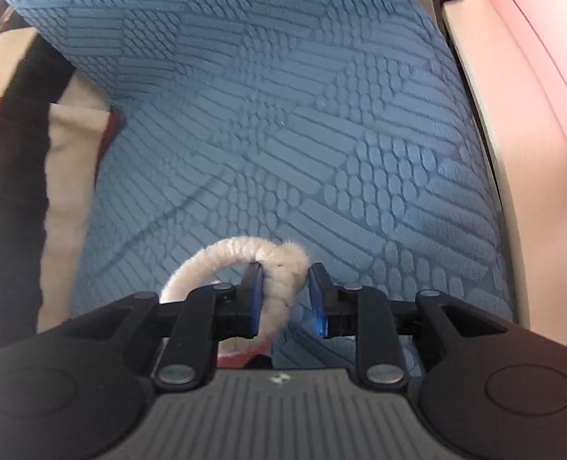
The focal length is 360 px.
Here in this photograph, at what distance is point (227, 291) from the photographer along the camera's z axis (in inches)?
3.97

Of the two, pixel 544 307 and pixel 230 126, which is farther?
pixel 230 126

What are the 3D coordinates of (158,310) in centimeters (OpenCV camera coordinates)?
(-3.3, 2.2, 8.7)

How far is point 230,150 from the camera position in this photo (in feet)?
0.908

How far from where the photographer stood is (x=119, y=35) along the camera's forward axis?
0.970 feet

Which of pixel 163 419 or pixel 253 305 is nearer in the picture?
pixel 163 419

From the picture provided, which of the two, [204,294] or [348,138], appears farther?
[348,138]

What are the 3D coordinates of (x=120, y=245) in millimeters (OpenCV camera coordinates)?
(-149, 16, 298)

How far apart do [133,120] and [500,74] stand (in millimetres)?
374

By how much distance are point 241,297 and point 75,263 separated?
31.2cm

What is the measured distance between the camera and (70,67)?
0.326 m

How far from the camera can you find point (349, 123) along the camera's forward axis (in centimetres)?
23.3

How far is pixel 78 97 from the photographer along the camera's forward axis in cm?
33.8

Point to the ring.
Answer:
(228, 259)

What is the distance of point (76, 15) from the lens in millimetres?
264

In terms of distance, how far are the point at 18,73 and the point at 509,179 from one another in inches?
18.82

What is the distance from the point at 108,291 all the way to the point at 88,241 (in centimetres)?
7.4

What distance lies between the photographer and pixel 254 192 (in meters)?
0.251
